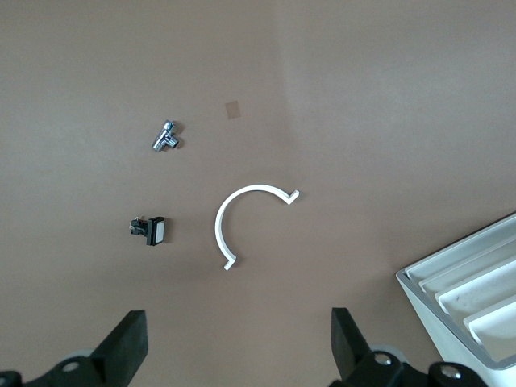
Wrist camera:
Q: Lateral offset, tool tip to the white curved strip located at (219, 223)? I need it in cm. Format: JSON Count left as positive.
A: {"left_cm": 6.6}
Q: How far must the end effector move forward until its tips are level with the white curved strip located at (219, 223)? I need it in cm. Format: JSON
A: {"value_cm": 41.7}
